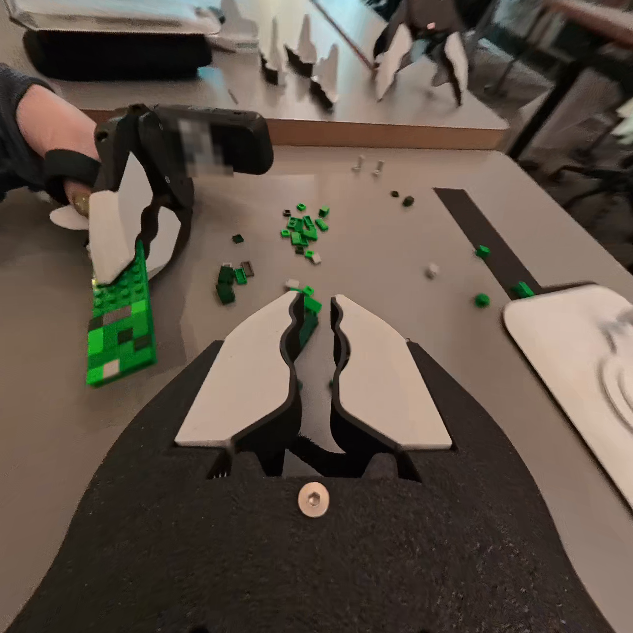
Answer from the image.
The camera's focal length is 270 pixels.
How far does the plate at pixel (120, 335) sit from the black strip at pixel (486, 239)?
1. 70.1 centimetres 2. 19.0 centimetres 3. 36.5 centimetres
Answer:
3
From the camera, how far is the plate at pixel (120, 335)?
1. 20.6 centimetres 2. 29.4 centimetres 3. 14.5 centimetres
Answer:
3
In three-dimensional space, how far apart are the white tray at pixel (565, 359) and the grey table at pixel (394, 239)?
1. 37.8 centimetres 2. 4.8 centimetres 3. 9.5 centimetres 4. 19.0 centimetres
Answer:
4
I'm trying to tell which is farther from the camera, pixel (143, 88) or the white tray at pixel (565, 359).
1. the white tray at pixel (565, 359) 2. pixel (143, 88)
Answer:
2
